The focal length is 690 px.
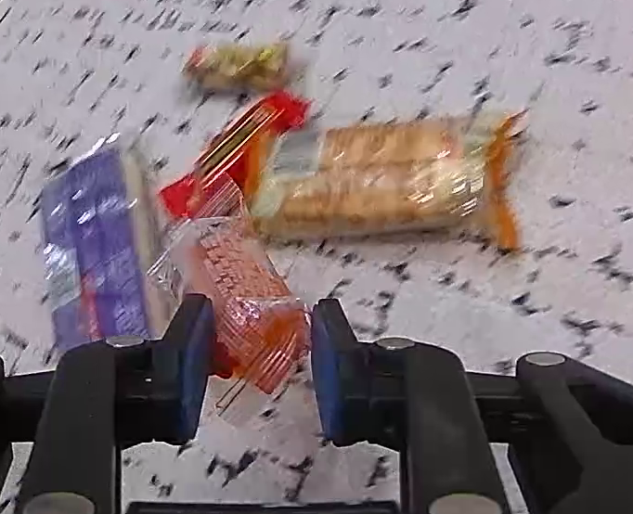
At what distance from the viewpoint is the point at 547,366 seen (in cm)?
9.4

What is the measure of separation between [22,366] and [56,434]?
22.0 centimetres

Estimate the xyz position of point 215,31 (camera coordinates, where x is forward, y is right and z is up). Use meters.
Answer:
(0.326, -0.049, 0.111)

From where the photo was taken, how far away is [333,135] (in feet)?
0.77

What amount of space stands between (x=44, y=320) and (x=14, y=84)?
16.3cm

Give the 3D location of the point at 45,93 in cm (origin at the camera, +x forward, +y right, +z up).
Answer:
(35.0, -14.8, 8.7)

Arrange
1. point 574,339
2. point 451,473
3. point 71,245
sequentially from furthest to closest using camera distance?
1. point 71,245
2. point 574,339
3. point 451,473

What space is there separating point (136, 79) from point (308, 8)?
9.4cm

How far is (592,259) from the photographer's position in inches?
7.93

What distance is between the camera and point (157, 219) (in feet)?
0.87

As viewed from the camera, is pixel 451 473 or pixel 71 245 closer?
pixel 451 473

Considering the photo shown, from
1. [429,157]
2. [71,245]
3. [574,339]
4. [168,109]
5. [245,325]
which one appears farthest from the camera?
[168,109]

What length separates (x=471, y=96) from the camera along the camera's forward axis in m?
0.25

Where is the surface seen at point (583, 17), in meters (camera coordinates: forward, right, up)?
(0.246, 0.106, 0.090)

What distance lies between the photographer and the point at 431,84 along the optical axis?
0.26 metres

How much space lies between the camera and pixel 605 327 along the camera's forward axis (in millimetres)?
191

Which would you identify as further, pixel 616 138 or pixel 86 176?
pixel 86 176

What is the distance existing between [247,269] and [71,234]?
0.443ft

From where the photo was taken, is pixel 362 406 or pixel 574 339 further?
pixel 574 339

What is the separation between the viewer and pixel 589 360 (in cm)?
18.8

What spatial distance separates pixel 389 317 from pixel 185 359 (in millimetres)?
123

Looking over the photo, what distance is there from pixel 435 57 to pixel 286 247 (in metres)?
0.10

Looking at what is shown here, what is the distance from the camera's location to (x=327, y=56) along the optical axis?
0.949 ft
